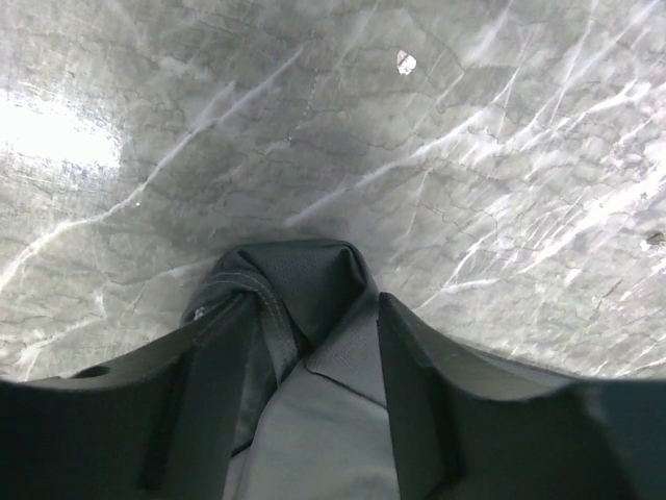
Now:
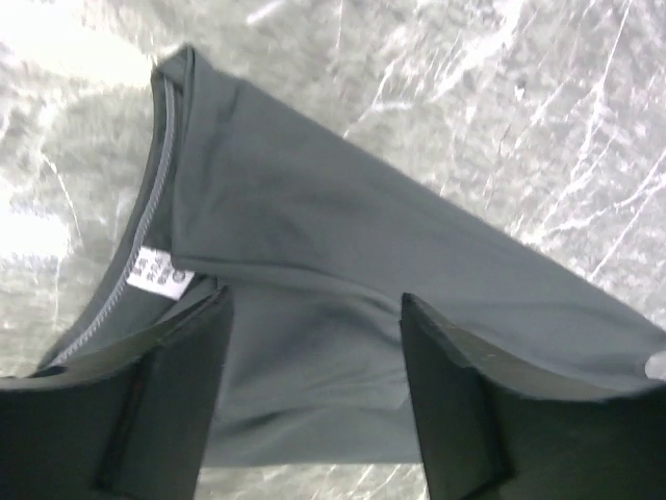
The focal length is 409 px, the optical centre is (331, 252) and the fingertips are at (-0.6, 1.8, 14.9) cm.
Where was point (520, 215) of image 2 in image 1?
[604, 360]
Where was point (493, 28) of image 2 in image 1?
[636, 178]
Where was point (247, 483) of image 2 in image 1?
out of view
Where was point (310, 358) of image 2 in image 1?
out of view
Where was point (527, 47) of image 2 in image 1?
out of view
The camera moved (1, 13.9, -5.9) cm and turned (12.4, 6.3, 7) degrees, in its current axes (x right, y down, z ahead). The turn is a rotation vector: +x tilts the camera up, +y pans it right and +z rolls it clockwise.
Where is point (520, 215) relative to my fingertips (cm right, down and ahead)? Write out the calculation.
Match in image 1: (604, 360)
Lens distortion: small
With the camera's turn undone = (604, 360) rotated by (-12.4, -6.3, -7) degrees = (576, 418)
Shift in y = 418 - 215 = 203 px
Pixels from centre = 418 - 252 = 166 px
Depth = (focal length * move down - pixels from centre * move ahead) / shift = (409 * 13.9 - 166 * (-5.9)) / 203 = (5685.1 - (-979.4)) / 203 = 6664.5 / 203 = 32.8 cm
Right of the camera ~ 15.4 cm
Down from the camera ~ -3.0 cm
Offset = (right, down, depth) - fingertips = (15.4, -3.0, 32.8) - (-0.6, 1.8, 14.9) = (16.0, -4.8, 17.9) cm
Between the fingers? no
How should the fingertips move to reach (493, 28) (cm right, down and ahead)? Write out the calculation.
Match in image 1: (636, 178)
Lens distortion: small
With the camera's turn undone = (636, 178) rotated by (-12.4, -6.3, -7) degrees = (560, 239)
Shift in y = 239 - 28 = 211 px
Pixels from centre = 239 - 252 = -13 px
Depth = (focal length * move down - pixels from centre * move ahead) / shift = (409 * 13.9 - (-13) * (-5.9)) / 211 = (5685.1 - 76.7) / 211 = 5608.4 / 211 = 26.6 cm
Right of the camera ~ 10.7 cm
Down from the camera ~ -14.8 cm
Offset = (right, down, depth) - fingertips = (10.7, -14.8, 26.6) - (-0.6, 1.8, 14.9) = (11.3, -16.6, 11.7) cm
Between the fingers? no
